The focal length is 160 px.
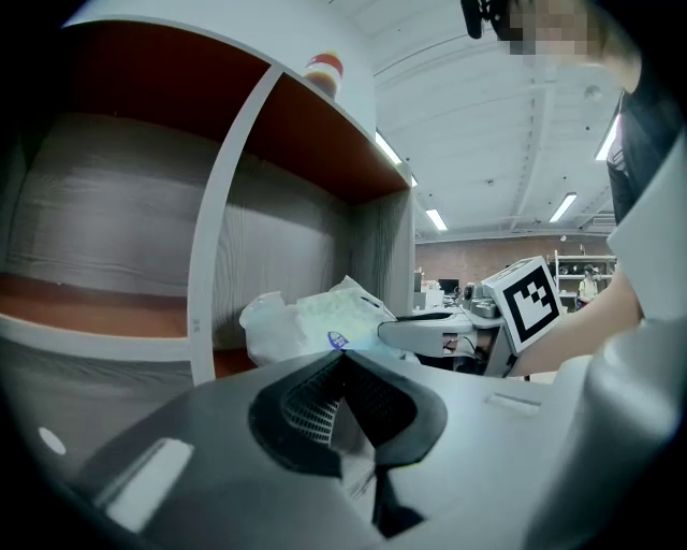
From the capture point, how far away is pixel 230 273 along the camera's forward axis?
0.172 m

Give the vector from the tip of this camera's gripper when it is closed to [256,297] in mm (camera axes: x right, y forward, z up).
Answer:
(-121, 85, 22)

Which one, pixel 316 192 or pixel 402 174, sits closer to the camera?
pixel 402 174

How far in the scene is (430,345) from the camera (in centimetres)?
14.1

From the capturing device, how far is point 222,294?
0.165m

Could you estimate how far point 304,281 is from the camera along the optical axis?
248mm

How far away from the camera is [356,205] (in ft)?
1.068

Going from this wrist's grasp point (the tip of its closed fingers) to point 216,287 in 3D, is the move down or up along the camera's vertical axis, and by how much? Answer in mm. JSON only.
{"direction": "up", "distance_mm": 36}

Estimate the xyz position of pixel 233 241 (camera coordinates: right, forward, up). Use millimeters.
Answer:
(-133, 174, 38)

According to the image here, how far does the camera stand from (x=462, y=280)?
4.089m

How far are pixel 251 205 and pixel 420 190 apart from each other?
335.6cm

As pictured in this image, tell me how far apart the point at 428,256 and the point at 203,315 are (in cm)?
550.5

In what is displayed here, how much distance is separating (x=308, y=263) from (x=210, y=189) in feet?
0.641

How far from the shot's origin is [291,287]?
232 millimetres

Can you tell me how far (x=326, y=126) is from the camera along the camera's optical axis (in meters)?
0.143

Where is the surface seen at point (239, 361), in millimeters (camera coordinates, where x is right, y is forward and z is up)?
(-115, 149, -99)

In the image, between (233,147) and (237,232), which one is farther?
(237,232)

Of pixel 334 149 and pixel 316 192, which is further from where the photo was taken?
pixel 316 192

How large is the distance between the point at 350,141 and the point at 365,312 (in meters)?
0.208

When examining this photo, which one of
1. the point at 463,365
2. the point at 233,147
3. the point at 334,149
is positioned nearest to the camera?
the point at 233,147

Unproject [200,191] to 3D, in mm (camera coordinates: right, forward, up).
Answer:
(-168, 142, 95)

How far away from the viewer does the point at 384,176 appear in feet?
0.754

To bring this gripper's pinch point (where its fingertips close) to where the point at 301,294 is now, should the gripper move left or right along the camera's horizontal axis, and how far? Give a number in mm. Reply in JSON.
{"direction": "left", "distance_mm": 73}

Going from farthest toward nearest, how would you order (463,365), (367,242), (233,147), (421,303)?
1. (421,303)
2. (367,242)
3. (463,365)
4. (233,147)

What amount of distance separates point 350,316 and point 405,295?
0.377 feet

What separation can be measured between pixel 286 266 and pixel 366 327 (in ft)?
0.454

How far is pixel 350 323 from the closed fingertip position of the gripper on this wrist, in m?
0.064
